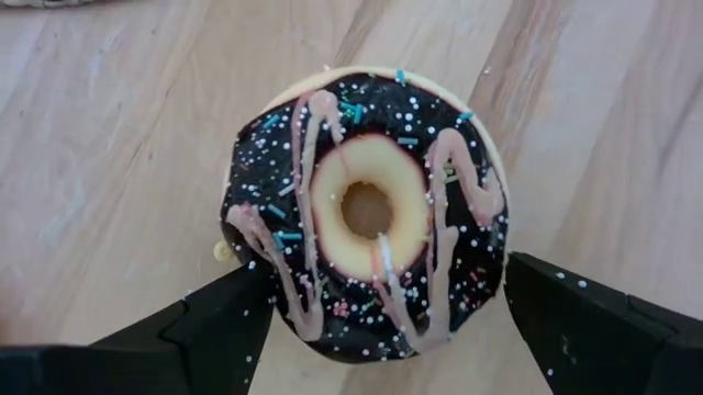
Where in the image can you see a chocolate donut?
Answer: [366, 214]
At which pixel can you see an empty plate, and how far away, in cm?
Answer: Can't see any empty plate
